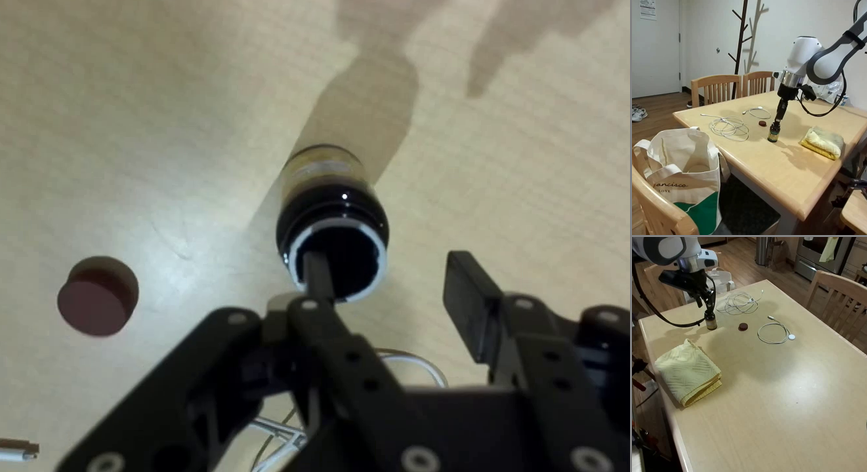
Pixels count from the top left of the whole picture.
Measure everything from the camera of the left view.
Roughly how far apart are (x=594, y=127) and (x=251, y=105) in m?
0.17

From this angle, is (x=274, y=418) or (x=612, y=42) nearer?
(x=612, y=42)

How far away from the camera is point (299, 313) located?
12.2cm

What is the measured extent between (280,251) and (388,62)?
0.362ft

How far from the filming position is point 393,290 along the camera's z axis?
288 mm

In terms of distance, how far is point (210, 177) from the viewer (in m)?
0.25

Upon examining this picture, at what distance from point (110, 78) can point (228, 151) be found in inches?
2.57

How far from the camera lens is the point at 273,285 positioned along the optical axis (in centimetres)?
28.3

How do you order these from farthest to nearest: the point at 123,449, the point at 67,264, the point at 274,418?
the point at 274,418 > the point at 67,264 > the point at 123,449

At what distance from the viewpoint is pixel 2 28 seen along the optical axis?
21.8 cm

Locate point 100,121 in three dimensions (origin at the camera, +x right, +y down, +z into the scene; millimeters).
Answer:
(-107, -57, 239)

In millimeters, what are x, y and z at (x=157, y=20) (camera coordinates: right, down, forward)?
(-73, -99, 220)

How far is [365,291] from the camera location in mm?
183

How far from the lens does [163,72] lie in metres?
0.23

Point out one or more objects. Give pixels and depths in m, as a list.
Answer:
- bottle [331,203]: 0.178 m
- lid [93,304]: 0.257 m

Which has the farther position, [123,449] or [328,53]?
[328,53]

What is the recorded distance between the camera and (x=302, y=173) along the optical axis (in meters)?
0.21

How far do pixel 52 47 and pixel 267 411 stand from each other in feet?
0.81
